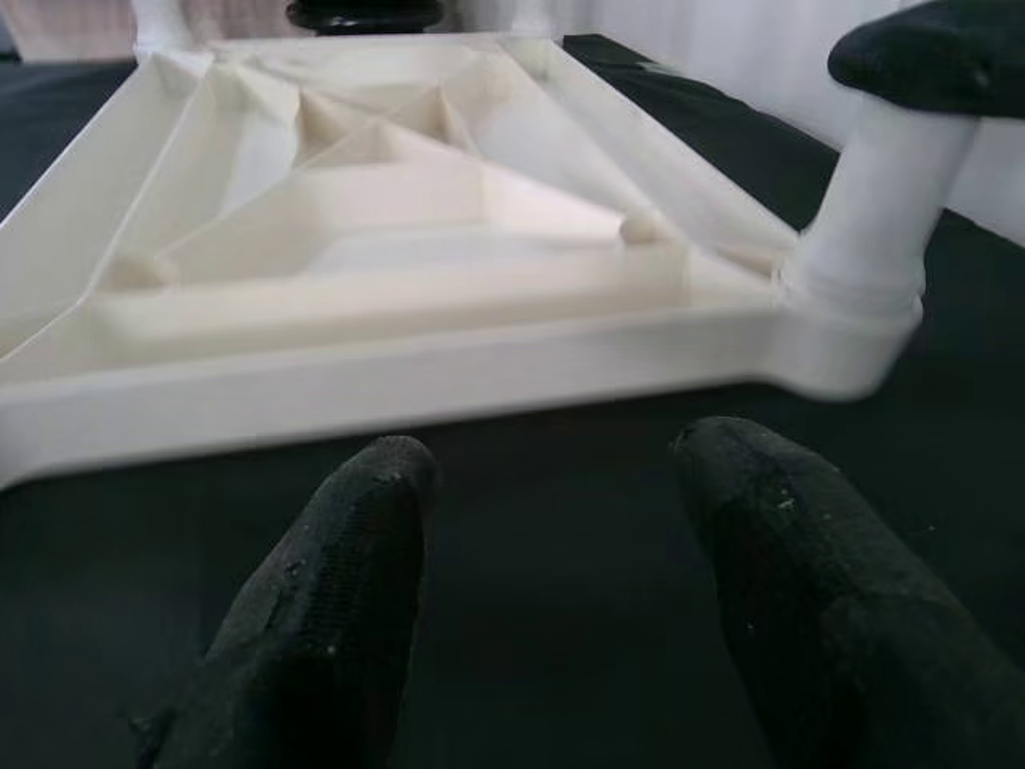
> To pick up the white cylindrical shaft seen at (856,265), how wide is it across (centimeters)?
Something like 3.5 cm.
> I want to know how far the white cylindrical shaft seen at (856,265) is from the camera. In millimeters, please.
220 mm, roughly.
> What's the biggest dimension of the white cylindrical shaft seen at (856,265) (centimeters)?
Roughly 6.9 cm at its longest.
